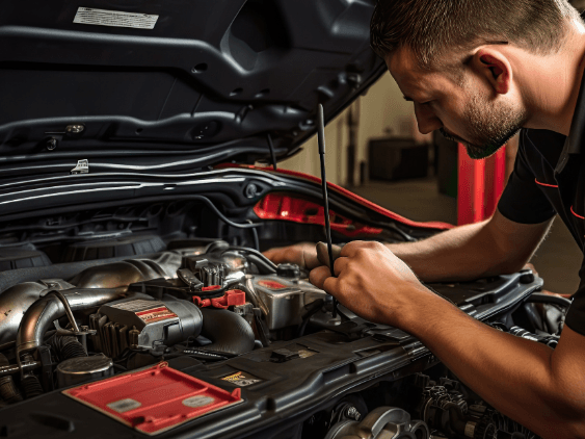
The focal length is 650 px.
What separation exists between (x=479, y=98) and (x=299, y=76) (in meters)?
0.94

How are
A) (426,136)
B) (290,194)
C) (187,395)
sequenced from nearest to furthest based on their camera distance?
(187,395) < (290,194) < (426,136)

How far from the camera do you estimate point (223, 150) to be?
206 cm

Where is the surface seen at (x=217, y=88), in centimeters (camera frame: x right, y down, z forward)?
(-20, -36, 179)

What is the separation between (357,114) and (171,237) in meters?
6.03

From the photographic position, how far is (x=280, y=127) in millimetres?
2116

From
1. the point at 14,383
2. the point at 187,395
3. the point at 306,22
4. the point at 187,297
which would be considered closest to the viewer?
the point at 187,395

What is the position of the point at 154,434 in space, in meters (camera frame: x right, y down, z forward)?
(-0.17, 0.26, 0.78)

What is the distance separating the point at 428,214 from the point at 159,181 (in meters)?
4.36

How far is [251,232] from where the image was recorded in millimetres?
2129

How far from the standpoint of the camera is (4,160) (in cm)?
160

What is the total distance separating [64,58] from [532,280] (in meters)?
1.23

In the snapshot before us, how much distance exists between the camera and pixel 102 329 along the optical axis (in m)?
1.18

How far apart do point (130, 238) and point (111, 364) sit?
0.85 m

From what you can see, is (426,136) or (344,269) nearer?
(344,269)

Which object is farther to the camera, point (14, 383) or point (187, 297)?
point (187, 297)

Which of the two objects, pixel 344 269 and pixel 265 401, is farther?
pixel 344 269

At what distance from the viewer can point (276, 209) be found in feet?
7.27

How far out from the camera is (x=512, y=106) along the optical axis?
1.06 meters

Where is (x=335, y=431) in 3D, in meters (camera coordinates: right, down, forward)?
(0.07, 0.33, 1.01)

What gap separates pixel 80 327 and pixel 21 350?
0.12 m

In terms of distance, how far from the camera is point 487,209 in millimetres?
4039

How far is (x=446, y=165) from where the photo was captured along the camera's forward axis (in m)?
6.90
